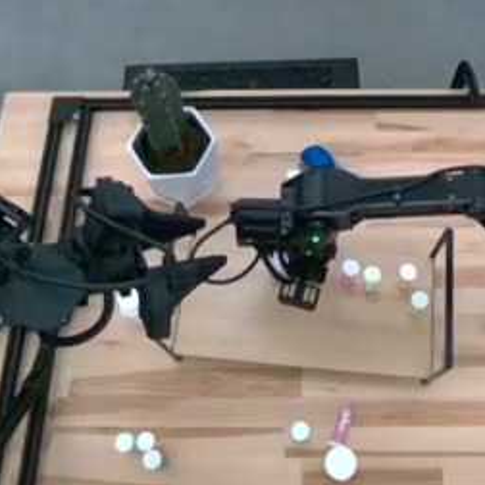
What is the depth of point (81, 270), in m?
0.557
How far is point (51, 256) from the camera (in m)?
0.481
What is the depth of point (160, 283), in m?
0.542
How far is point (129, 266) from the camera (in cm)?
57.9
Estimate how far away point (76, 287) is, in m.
0.559
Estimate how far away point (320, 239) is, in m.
0.791
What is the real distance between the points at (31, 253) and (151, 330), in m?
0.126
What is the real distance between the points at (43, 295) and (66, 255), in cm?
8.7
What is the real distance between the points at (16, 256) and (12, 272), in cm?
1.2
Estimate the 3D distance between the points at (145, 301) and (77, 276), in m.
0.074
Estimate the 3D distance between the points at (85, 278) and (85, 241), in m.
0.035
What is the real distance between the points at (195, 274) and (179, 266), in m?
0.024
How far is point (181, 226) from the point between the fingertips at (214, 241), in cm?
4.0
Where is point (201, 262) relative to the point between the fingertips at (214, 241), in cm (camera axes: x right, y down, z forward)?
-0.7, 1.7, -4.6
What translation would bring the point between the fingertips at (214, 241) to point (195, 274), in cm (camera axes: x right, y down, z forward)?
-1.2, 2.8, -4.5
